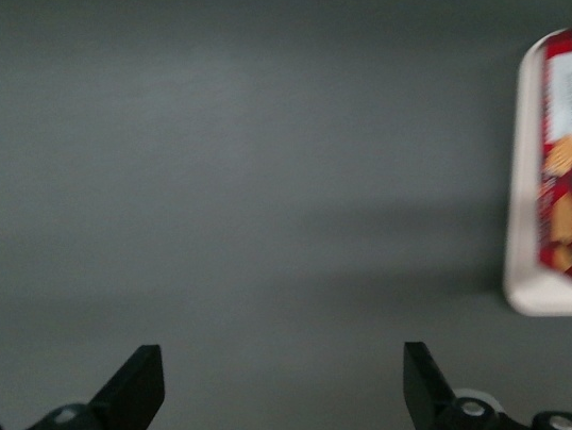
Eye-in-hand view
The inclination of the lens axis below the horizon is 80°.
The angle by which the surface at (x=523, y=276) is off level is 1°.
